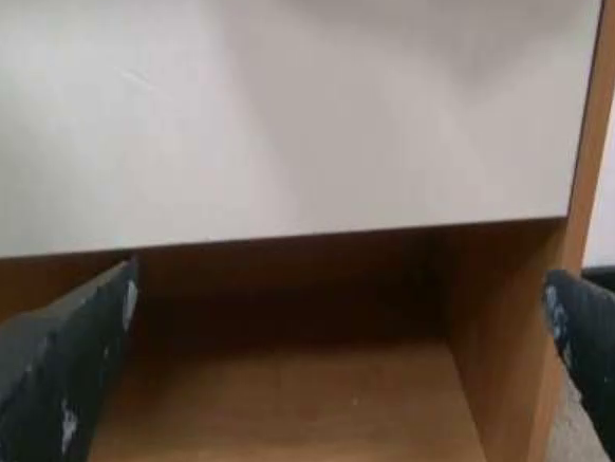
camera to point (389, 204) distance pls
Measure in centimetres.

26.6cm

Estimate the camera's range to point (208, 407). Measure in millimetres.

510mm

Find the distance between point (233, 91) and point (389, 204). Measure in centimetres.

8.8cm

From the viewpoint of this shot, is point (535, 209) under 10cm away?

no

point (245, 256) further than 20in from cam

yes

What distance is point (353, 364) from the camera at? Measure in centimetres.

53.8cm

